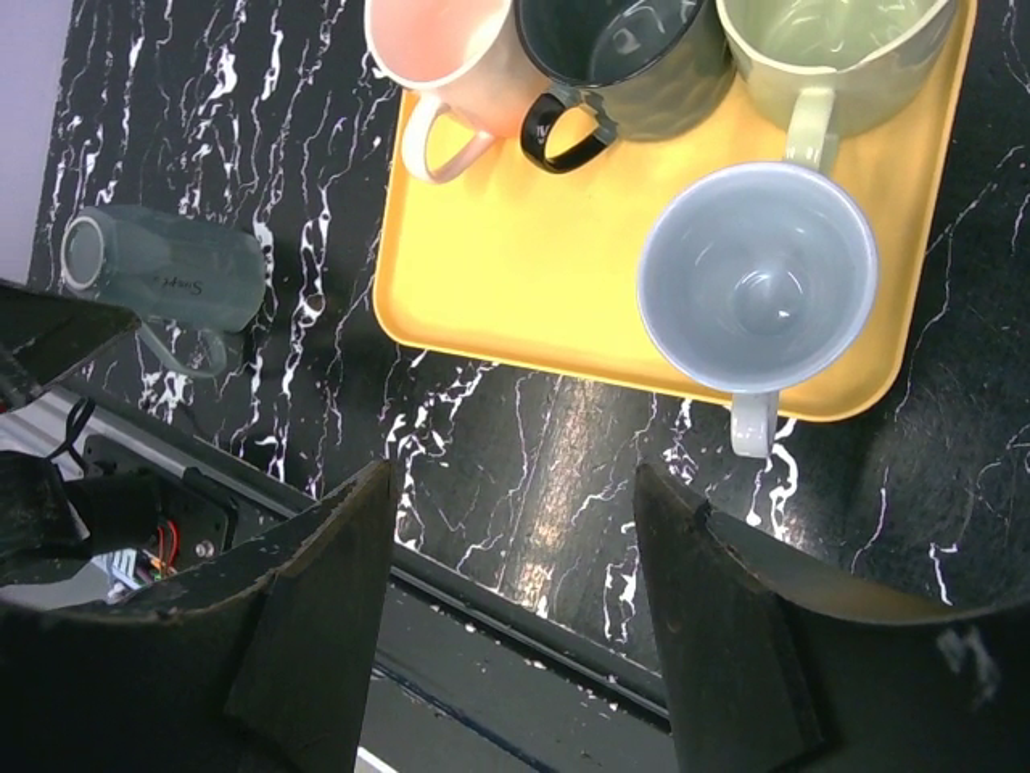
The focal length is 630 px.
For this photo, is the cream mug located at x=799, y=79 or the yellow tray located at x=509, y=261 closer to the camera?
The cream mug.
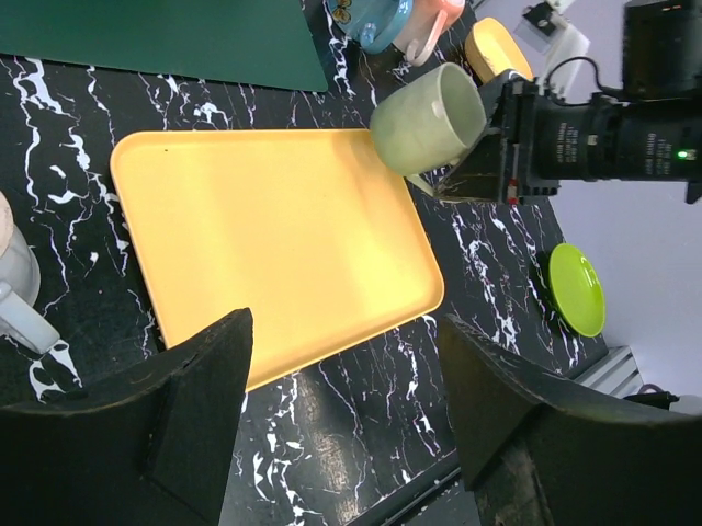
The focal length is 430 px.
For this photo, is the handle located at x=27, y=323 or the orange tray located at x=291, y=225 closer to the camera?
The handle.
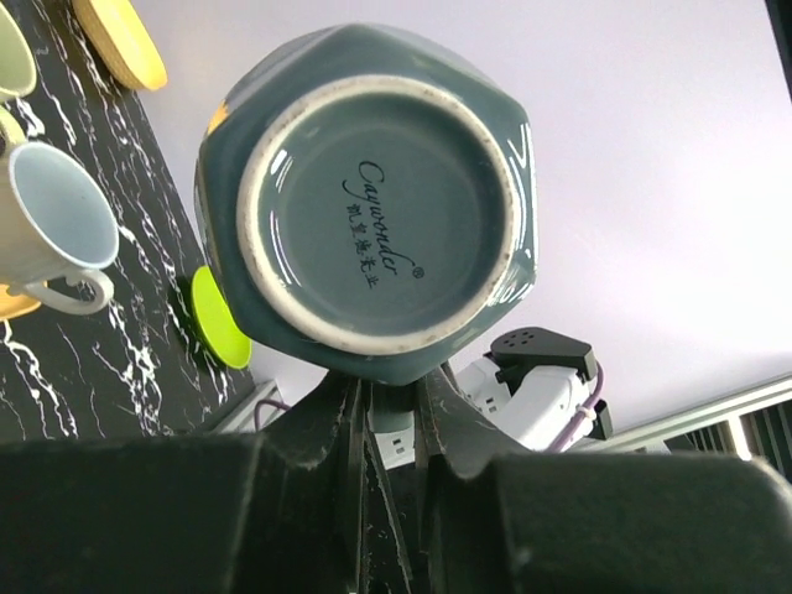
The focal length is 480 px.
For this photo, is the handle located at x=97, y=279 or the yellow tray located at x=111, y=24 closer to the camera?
The handle.
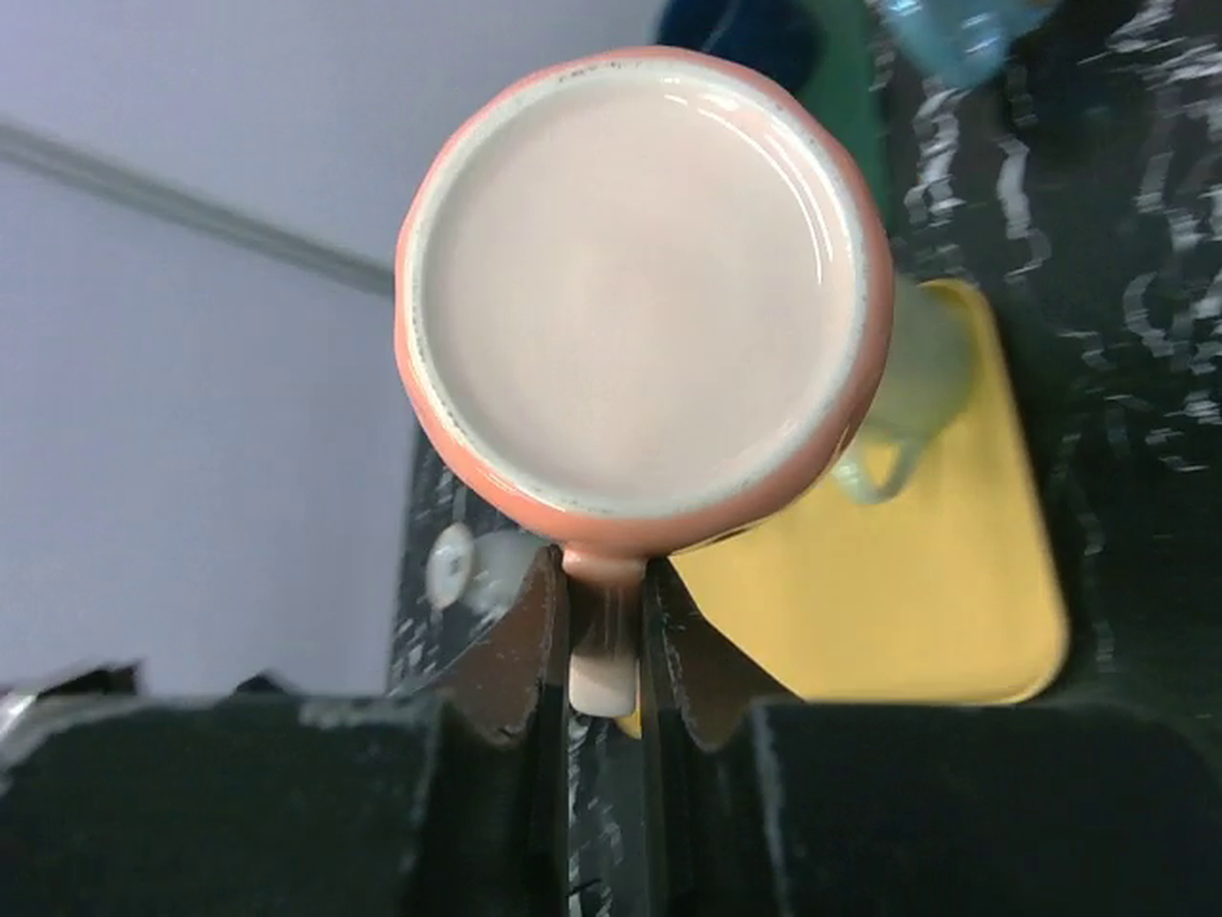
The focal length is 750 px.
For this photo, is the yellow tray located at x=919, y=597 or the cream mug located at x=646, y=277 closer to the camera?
The cream mug.
